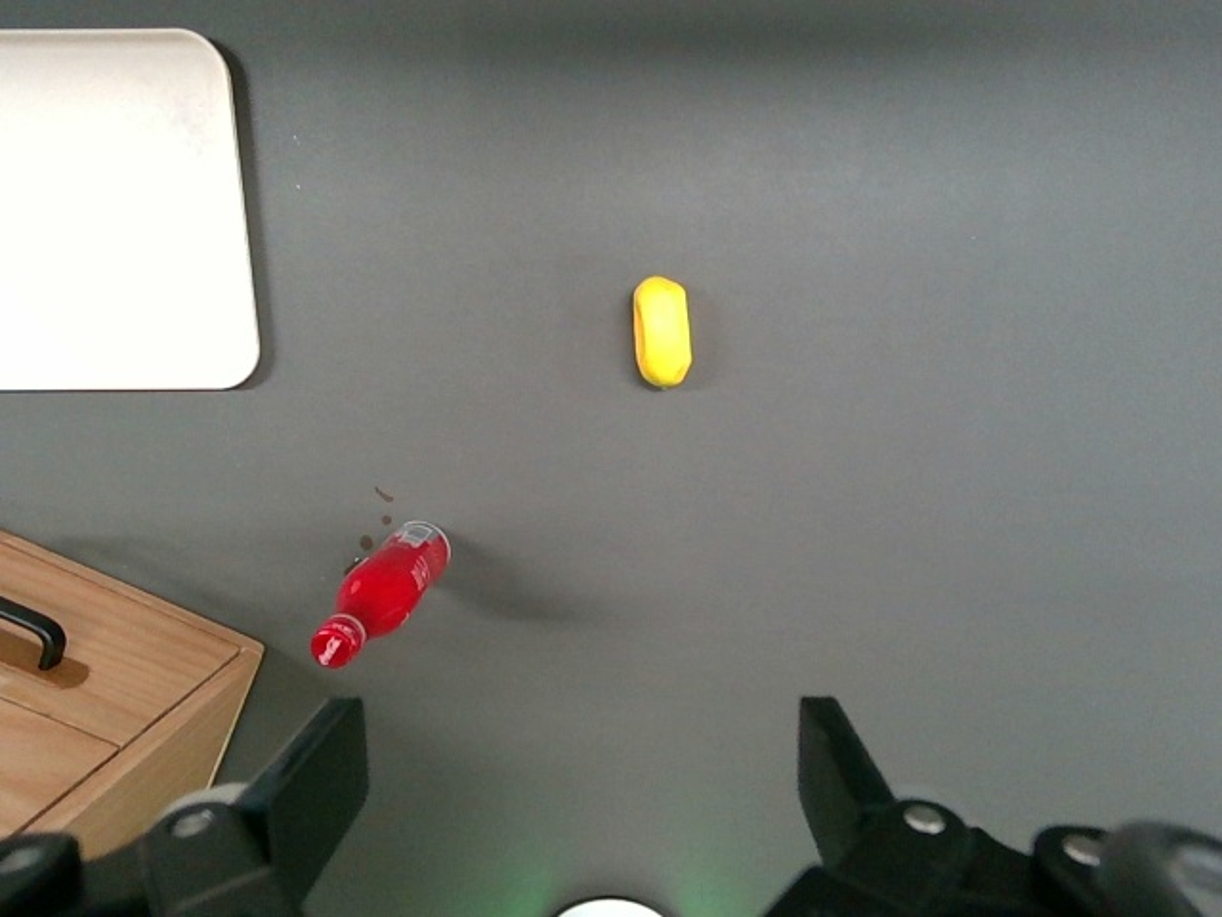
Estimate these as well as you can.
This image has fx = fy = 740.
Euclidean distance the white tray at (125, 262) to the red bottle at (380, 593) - 13.7in
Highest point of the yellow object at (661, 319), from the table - 1.8in
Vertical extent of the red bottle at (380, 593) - 7.3in
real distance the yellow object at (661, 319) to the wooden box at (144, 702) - 18.4in
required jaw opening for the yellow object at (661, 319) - 1.5in
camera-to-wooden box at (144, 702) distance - 20.8in
